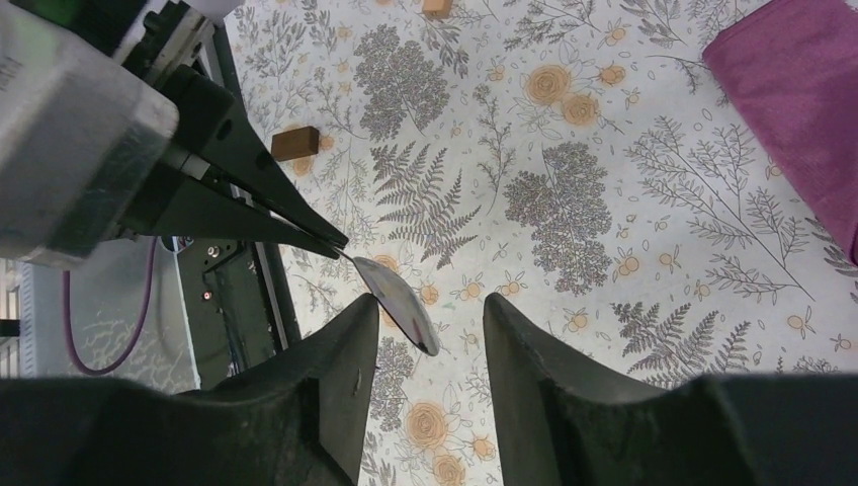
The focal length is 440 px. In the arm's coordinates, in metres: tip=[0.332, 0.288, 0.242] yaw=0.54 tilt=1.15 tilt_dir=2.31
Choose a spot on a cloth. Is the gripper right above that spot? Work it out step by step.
Cloth: at (784, 73)
Going straight down, the gripper lands at: (554, 328)
Offset right in the picture ≈ 0.175 m
Offset up in the picture ≈ 0.169 m
Picture right, in the arm's axes = (cos(yaw), sin(yaw)) = (cos(0.54), sin(0.54)) = (0.858, 0.514)
Picture up, in the arm's axes = (-sin(yaw), cos(yaw)) = (-0.514, 0.858)
Move = offset right · picture right + offset up · picture up = 0.175 · (0.858, 0.514) + 0.169 · (-0.514, 0.858) = (0.063, 0.235) m
New position = tip + move = (0.332, 0.288) + (0.063, 0.235) = (0.395, 0.523) m
Length of the move = √(0.063² + 0.235²) = 0.243 m
Lined up (within 0.02 m)? 0.243 ≥ 0.02, so no
